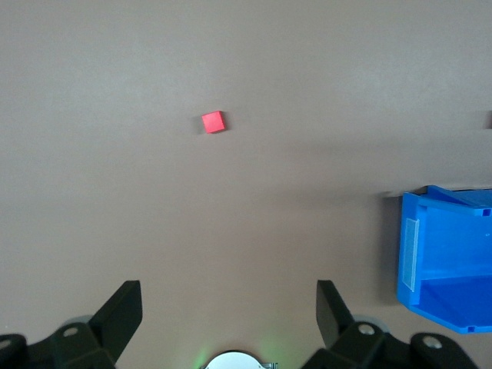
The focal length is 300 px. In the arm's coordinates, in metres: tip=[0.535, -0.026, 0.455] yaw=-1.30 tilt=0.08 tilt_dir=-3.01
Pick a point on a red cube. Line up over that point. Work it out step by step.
Red cube: at (214, 124)
Going straight down, the gripper lands at: (245, 180)
Offset right in the image ≈ -0.056 m
Offset up in the image ≈ 0.114 m
Image right, in the arm's axes = (cos(yaw), sin(yaw)) = (cos(-1.30), sin(-1.30)) = (0.267, -0.964)
Image up, in the arm's axes = (-sin(yaw), cos(yaw)) = (0.964, 0.267)
Move = offset right × image right + offset up × image up = -0.056 × (0.267, -0.964) + 0.114 × (0.964, 0.267) = (0.095, 0.084) m
Goal = tip + move = (0.535, -0.026) + (0.095, 0.084) = (0.630, 0.058) m
Length of the move = √(0.095² + 0.084²) = 0.127 m
Lined up before moving (within 0.02 m)? 0.127 ≥ 0.02, so no
